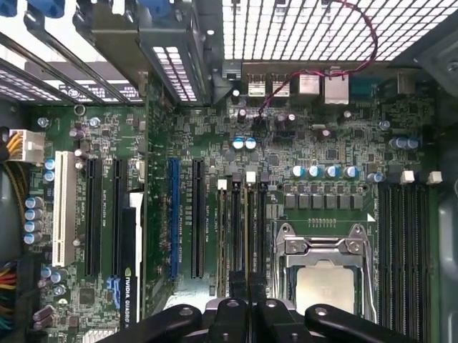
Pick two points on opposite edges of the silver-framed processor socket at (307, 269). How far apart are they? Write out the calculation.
Real size ≈ 7.9 cm
Edge pixels: (271, 268), (373, 272)
Size in pixels = √((373 − 271)² + (272 − 268)²) = 102 px
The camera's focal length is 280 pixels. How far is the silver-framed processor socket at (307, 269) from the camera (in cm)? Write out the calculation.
Distance from the camera = focal length × real size / size in pixels = 280 × 7.9 / 102 = 21.7 cm
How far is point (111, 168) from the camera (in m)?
0.223
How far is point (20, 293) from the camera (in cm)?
19.8
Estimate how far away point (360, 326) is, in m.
0.099
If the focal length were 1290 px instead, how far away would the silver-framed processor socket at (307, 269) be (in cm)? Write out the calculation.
Distance from the camera = focal length × real size / size in pixels = 1290 × 7.9 / 102 = 99.9 cm
